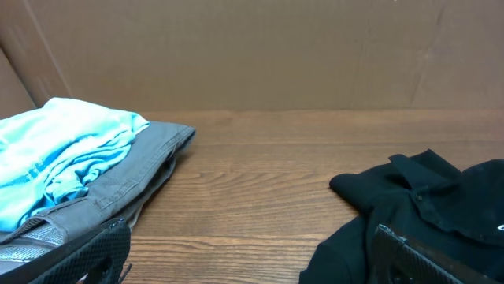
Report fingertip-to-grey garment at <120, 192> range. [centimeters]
23.5 centimetres

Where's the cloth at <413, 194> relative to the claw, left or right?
Right

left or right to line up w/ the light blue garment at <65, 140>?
Left

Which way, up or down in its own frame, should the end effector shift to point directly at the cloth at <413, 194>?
Down

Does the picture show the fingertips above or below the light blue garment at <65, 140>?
Below

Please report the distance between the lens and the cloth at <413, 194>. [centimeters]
31.5 centimetres

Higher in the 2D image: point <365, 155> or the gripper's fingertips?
Point <365, 155>

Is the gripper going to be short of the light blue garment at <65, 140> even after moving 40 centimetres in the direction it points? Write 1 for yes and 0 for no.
0

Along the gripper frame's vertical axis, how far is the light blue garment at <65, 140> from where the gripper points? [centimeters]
6.0 centimetres down

